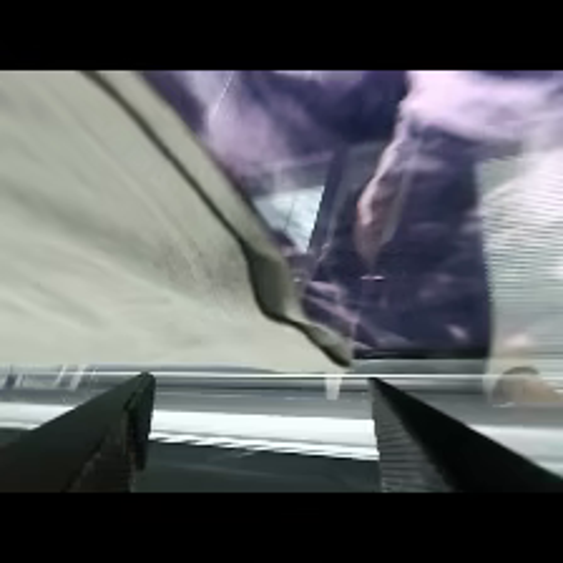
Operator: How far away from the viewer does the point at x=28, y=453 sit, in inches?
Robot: 4.3
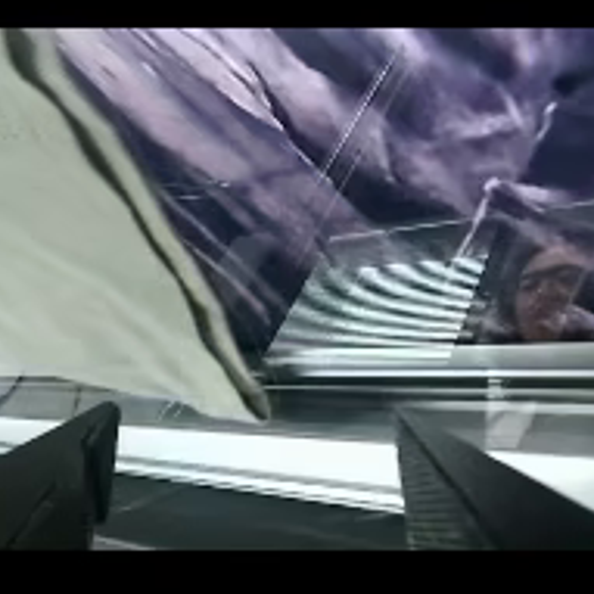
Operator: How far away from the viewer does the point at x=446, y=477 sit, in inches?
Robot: 5.2
